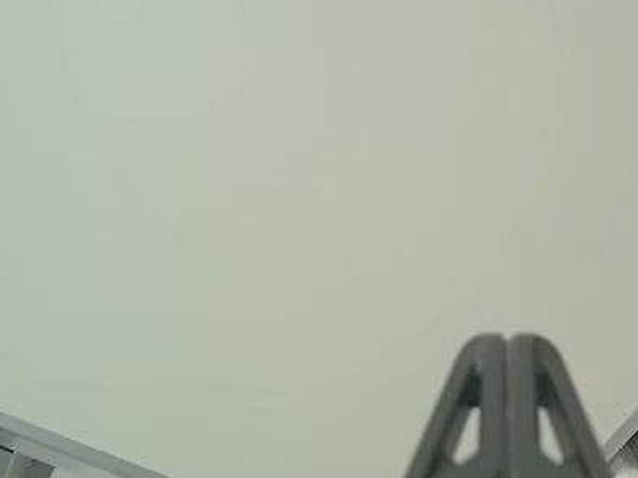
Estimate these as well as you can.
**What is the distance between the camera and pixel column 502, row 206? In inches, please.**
Roughly 29.8 inches

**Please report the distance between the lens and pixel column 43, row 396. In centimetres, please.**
Roughly 96.8 centimetres

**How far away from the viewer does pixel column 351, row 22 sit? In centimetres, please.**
Roughly 70.5 centimetres

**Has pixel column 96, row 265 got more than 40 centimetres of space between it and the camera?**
Yes

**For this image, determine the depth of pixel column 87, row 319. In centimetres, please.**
Roughly 90.4 centimetres

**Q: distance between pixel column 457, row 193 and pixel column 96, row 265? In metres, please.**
Roughly 0.368 metres

